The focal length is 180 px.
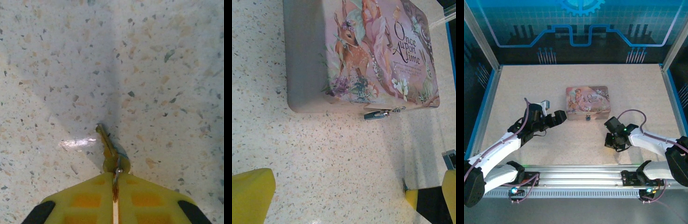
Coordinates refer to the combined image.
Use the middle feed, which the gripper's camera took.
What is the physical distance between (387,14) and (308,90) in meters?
0.155

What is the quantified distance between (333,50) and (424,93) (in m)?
0.176

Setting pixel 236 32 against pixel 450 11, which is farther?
pixel 450 11

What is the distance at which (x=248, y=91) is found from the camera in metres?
0.195

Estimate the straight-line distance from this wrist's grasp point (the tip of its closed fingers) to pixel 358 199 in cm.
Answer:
20.1

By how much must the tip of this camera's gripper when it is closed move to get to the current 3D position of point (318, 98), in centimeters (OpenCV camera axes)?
(-3.0, -4.6, 7.7)

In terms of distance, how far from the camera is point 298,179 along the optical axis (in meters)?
0.215

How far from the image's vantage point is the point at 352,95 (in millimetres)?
171

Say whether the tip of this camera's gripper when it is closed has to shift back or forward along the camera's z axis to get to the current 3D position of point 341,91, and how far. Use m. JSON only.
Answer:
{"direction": "forward", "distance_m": 0.070}

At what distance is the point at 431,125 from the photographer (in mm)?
469

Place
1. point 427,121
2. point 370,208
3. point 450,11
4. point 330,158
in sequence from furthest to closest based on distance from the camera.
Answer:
point 450,11
point 427,121
point 370,208
point 330,158

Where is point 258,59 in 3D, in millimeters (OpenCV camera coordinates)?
(-94, -59, 207)

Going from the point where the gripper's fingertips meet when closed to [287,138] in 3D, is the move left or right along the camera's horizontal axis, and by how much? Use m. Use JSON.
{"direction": "left", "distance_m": 0.072}

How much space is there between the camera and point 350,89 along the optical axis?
0.171m

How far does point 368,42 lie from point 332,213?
0.711 feet

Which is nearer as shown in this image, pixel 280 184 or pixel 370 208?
pixel 280 184

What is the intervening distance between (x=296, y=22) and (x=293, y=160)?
15.6 centimetres

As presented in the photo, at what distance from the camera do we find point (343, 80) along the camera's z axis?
16.7 cm

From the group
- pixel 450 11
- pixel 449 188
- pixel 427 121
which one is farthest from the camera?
pixel 450 11

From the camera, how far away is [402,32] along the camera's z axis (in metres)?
0.260

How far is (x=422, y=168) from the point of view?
1.324 ft

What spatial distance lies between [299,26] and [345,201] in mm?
231

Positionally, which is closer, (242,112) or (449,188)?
(449,188)

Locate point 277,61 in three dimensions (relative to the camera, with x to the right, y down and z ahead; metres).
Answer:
(-0.079, -0.060, 0.221)

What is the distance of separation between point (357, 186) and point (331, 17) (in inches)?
8.93

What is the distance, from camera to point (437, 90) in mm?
311

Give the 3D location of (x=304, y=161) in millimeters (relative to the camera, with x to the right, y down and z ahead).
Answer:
(-48, 60, 224)
